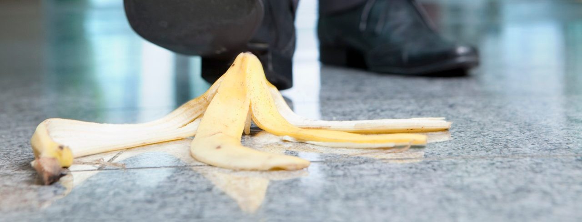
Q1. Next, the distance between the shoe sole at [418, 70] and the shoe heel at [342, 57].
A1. 7.7in

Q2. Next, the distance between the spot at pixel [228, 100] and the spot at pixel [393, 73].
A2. 18.8in

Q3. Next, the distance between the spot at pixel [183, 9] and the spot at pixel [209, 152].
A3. 8.6in

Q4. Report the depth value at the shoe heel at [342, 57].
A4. 50.0in

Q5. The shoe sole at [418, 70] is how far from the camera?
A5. 43.3in

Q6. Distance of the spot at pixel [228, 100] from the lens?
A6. 27.8in

